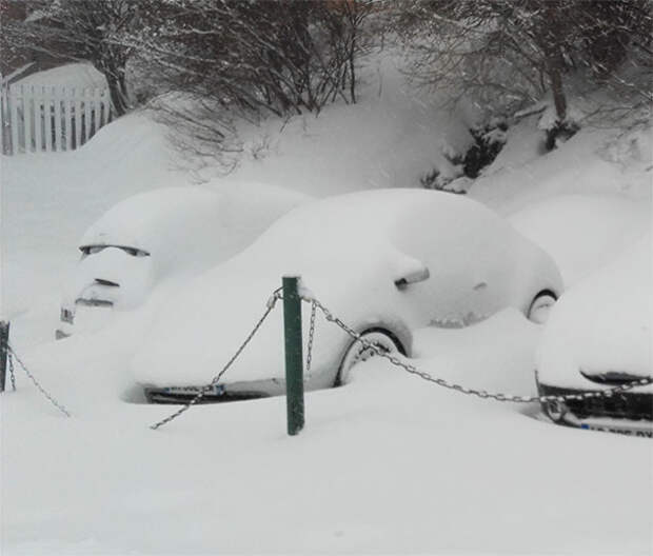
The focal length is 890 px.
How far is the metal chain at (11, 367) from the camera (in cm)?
626.6
